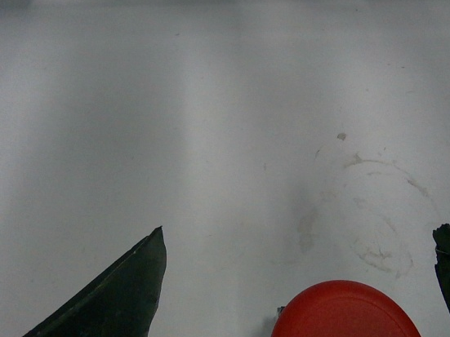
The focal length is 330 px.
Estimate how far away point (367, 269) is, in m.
0.160
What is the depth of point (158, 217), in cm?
16.7
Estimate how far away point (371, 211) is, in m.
0.176
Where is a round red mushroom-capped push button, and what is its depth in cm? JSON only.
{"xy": [349, 326], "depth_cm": 8.0}
